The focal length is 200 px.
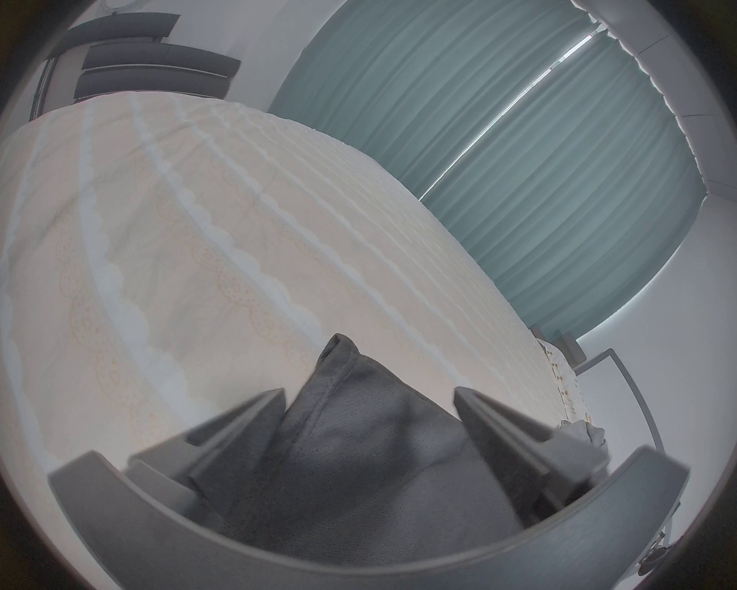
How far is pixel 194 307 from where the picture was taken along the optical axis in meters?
0.082

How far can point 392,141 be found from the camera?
1.150 meters

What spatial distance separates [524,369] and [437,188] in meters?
1.183

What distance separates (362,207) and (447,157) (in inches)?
46.02

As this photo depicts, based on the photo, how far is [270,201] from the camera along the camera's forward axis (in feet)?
0.573

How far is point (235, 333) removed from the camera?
9.0 cm

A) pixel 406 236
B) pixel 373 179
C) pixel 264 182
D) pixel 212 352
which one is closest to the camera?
pixel 212 352

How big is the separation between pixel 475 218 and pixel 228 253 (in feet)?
4.641

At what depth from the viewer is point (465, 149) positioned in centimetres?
100.6

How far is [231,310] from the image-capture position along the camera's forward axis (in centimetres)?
9.5

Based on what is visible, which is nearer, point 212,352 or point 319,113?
point 212,352

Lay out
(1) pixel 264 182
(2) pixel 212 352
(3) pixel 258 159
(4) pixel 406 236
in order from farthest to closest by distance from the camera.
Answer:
(4) pixel 406 236, (3) pixel 258 159, (1) pixel 264 182, (2) pixel 212 352

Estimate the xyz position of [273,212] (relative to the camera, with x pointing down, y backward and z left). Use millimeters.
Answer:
(-76, -167, 88)

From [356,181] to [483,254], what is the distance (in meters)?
1.173

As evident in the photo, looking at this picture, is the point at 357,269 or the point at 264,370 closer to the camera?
the point at 264,370

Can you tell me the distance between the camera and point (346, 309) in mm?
153

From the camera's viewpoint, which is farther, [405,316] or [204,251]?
[405,316]

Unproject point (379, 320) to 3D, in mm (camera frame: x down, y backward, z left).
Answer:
(23, -170, -10)

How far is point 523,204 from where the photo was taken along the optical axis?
1.004m

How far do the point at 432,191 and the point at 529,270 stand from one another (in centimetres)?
88.0

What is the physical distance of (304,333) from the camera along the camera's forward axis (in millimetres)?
118

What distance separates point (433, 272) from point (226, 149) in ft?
1.198

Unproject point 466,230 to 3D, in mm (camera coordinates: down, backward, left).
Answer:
(-434, -1227, -670)
